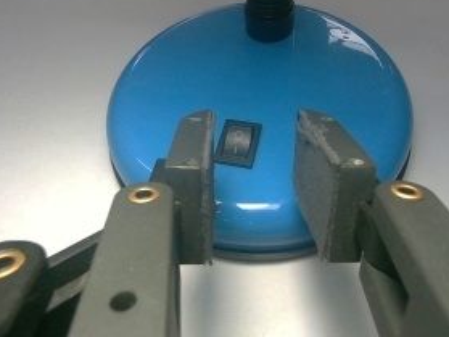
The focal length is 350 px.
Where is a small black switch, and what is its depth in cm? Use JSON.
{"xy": [235, 144], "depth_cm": 13.8}
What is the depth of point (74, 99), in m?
0.196
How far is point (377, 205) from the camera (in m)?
0.070
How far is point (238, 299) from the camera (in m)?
0.131
